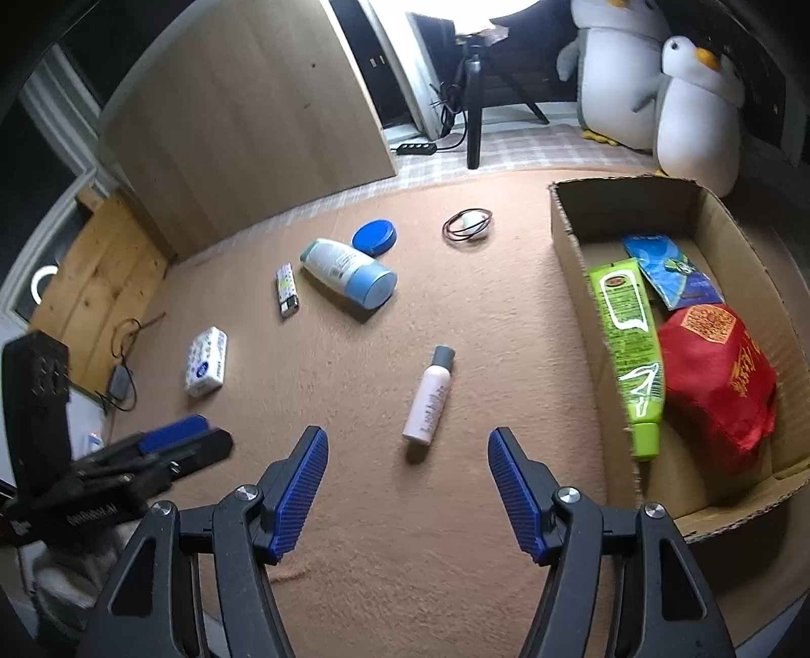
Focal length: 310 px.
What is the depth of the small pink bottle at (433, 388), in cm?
22.3
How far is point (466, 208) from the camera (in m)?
0.315
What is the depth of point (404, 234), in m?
0.327
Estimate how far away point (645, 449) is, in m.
0.129
